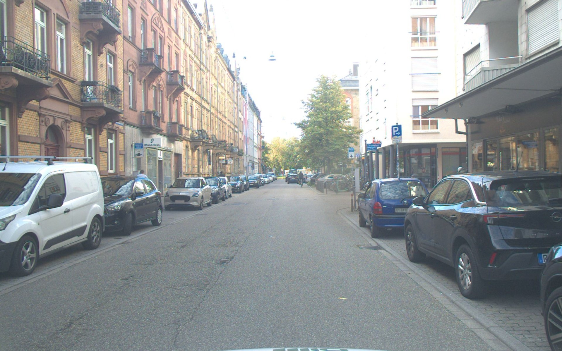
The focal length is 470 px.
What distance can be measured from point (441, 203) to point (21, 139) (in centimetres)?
1394

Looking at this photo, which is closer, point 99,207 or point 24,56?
point 99,207

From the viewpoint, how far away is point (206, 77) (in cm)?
5017

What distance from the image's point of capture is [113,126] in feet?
77.7

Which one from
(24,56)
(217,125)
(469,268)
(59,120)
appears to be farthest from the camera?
(217,125)

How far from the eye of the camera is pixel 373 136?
41.9 m

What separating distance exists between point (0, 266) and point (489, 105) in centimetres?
1464

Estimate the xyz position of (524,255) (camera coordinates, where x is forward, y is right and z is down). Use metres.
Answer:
(5.33, 2.70, 0.89)

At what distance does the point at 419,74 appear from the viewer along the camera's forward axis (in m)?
33.0

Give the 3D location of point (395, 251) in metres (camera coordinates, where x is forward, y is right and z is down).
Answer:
(9.62, 2.24, 1.53)

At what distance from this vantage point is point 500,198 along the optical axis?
5.61 metres

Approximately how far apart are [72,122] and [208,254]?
12761 millimetres

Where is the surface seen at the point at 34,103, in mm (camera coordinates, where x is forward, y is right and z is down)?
(16581, -8789, -2304)

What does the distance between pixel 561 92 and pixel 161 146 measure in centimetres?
2155

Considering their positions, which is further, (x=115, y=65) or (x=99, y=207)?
(x=115, y=65)

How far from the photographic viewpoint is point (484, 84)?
515 inches

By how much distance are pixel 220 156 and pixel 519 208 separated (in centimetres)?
5295

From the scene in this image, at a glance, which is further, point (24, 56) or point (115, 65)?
point (115, 65)

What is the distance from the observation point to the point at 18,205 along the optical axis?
7638mm

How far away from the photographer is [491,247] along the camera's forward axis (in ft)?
17.9

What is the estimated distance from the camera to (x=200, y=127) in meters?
46.6

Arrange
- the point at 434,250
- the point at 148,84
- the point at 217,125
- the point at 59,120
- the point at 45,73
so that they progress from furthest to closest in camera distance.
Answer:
the point at 217,125
the point at 148,84
the point at 59,120
the point at 45,73
the point at 434,250

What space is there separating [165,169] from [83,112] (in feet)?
48.7
